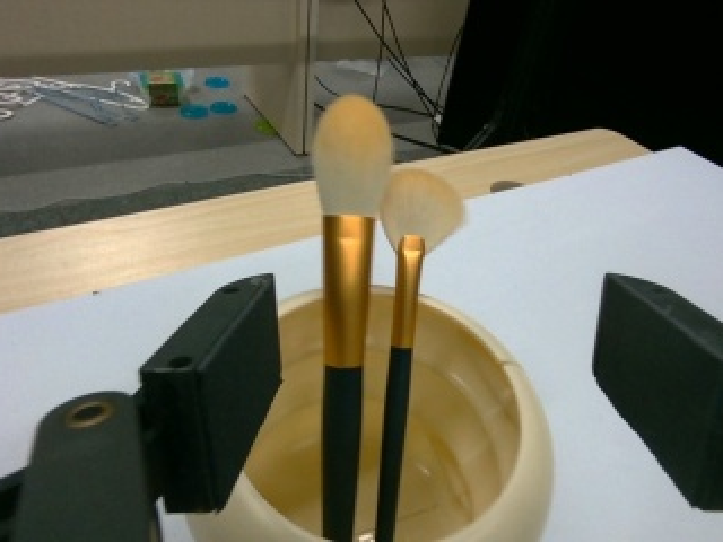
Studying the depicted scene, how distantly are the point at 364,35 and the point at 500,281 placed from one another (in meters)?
1.438

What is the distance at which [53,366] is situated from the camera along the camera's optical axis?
0.804 ft

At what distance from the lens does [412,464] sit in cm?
20.9

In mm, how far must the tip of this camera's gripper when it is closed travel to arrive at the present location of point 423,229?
46

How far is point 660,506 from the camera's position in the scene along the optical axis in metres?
0.216

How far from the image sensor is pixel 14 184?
1.423 meters

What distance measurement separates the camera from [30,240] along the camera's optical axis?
1.118 ft

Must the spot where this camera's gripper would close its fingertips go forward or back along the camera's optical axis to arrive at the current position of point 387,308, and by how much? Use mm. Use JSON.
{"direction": "forward", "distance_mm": 58}

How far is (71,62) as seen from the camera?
1.248 m

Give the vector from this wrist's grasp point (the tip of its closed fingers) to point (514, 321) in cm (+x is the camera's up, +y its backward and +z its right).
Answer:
(-2.5, -18.7, 7.6)

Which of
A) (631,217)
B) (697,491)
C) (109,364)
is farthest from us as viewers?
(631,217)

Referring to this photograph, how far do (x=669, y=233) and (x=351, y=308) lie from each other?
1.185ft

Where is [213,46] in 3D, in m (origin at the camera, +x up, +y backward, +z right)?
(0.630, -1.396, -0.411)

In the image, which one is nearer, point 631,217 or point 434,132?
point 631,217

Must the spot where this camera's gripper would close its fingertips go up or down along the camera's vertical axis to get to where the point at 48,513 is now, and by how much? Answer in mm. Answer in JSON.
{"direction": "down", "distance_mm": 17}

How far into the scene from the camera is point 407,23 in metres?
1.569

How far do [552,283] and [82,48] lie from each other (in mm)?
1342

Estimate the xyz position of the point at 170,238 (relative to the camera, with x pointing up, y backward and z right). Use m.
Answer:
(0.023, -0.357, -0.134)

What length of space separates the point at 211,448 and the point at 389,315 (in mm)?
107

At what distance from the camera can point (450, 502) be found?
19.7 centimetres

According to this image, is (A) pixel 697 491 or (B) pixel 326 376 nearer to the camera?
(A) pixel 697 491

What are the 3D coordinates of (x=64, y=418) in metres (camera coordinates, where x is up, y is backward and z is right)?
(-0.019, -0.064, -0.037)

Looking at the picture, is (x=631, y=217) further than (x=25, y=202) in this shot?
No

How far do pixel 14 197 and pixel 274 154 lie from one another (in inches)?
29.19

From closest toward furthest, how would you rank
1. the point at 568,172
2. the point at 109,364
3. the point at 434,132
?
the point at 109,364, the point at 568,172, the point at 434,132

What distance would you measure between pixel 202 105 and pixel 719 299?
6.321ft

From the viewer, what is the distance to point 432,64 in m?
1.865
